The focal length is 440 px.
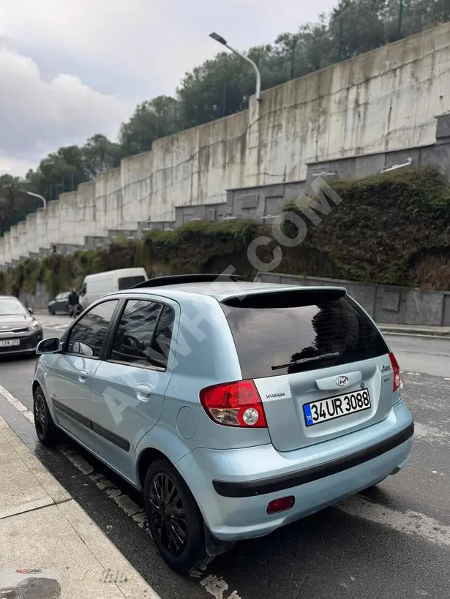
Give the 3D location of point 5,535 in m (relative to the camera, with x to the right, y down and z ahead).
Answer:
(-1.42, 1.53, 2.88)

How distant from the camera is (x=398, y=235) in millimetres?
14070

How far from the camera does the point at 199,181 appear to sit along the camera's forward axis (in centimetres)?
2738

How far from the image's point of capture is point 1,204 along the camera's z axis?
248 ft

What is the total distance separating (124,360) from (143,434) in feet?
1.99

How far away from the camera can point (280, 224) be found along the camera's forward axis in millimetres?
17492

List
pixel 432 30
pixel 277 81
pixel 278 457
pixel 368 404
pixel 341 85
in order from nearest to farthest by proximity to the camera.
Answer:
pixel 278 457
pixel 368 404
pixel 432 30
pixel 341 85
pixel 277 81

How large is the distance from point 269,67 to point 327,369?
28074 mm

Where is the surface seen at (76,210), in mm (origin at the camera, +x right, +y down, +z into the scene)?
(-15181, -9127, 45407)

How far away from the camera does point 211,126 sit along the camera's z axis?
26349mm

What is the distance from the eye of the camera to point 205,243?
20531mm

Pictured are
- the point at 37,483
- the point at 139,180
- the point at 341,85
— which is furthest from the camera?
the point at 139,180

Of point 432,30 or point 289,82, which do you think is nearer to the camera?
point 432,30

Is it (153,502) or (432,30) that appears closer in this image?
(153,502)

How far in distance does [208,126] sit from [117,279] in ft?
38.9

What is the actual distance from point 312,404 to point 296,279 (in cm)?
1453

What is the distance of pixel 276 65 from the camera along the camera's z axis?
85.0 feet

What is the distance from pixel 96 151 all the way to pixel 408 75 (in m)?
52.0

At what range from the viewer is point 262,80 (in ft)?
87.2

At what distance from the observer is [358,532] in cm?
288

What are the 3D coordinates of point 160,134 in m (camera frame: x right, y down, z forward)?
(-5.34, -13.72, 36.87)

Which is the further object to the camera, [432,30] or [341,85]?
[341,85]

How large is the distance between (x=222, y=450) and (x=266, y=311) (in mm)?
873
